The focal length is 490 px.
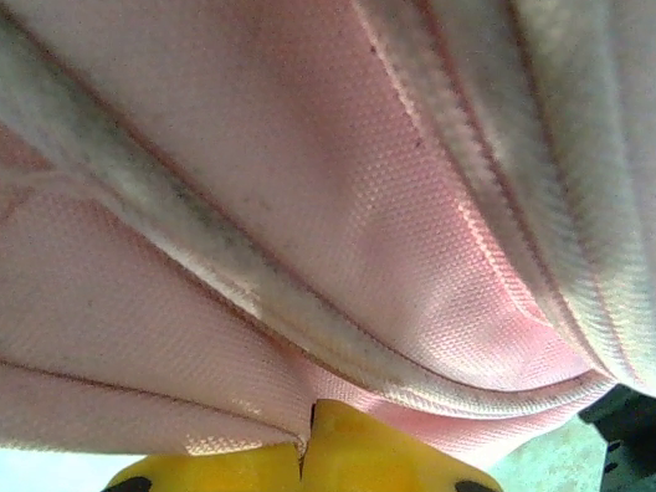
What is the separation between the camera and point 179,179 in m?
0.058

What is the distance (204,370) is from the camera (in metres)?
0.065

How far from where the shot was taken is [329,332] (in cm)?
7.0

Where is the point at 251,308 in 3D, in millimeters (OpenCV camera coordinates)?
(-10, 8, 65)

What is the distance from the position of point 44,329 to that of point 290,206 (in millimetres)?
34

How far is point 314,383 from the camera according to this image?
81mm

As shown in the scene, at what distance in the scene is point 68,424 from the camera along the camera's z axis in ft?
0.193

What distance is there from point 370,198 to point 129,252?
0.032 meters

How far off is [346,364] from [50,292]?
0.041 metres

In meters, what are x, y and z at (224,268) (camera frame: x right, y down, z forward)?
(-0.013, 0.003, 0.062)

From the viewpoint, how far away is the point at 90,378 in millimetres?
62

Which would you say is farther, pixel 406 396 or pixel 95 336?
pixel 406 396

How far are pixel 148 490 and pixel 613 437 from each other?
0.216m

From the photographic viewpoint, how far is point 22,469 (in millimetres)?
170

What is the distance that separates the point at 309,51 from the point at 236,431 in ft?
0.170

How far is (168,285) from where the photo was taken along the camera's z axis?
0.205 ft

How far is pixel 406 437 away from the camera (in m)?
0.076

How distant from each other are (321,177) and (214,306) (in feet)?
0.074

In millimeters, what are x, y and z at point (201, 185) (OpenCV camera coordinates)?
(-16, -7, 59)

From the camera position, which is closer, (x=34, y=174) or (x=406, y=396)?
(x=34, y=174)
